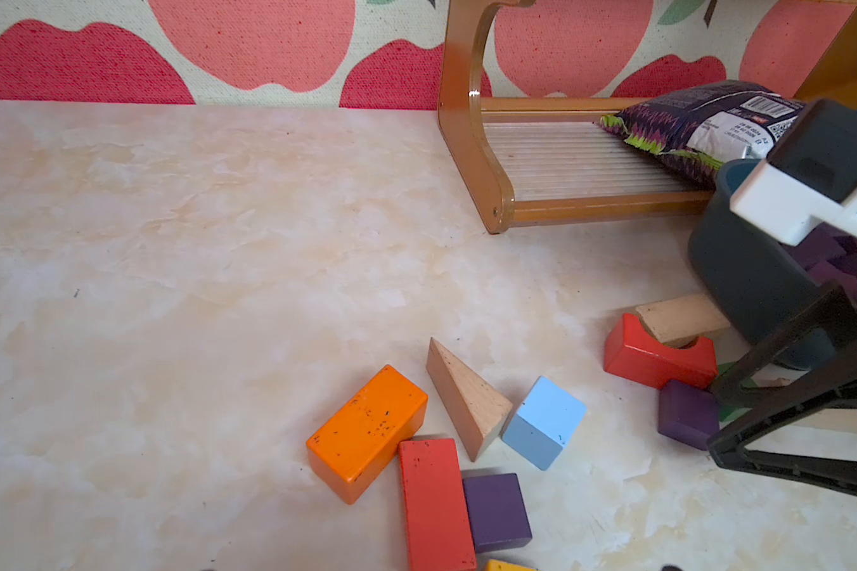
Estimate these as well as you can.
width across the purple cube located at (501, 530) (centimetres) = 3
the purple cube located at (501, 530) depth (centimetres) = 20
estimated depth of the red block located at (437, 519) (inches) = 8
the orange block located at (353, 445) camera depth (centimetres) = 20
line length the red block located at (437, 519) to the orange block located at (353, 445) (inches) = 2
